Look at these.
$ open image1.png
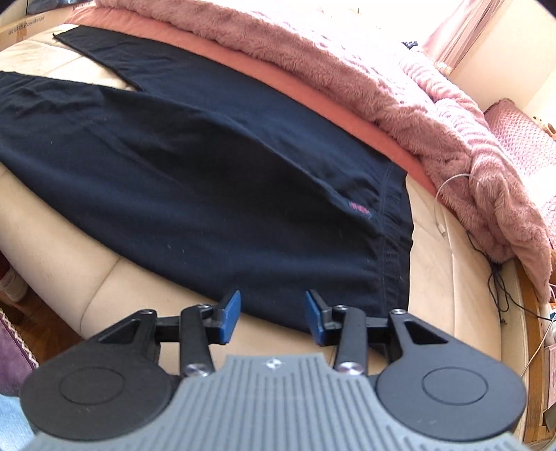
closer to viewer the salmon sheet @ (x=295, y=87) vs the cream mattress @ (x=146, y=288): The cream mattress
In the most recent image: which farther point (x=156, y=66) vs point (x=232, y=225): Point (x=156, y=66)
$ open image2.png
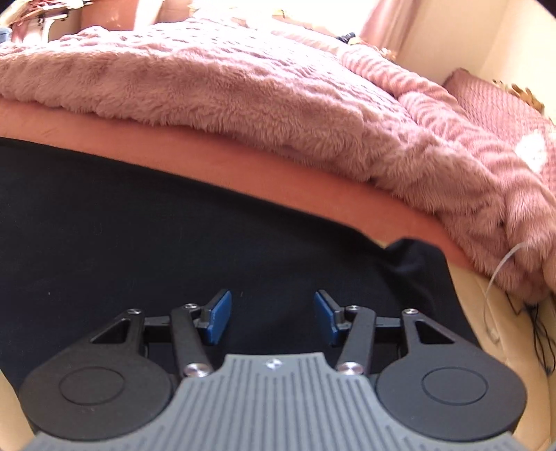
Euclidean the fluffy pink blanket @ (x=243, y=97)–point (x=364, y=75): 1206 mm
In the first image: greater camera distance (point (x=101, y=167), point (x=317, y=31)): Point (x=317, y=31)
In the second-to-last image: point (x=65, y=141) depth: 203 mm
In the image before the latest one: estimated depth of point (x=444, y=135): 442 mm
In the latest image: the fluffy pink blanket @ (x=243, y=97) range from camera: 274 mm
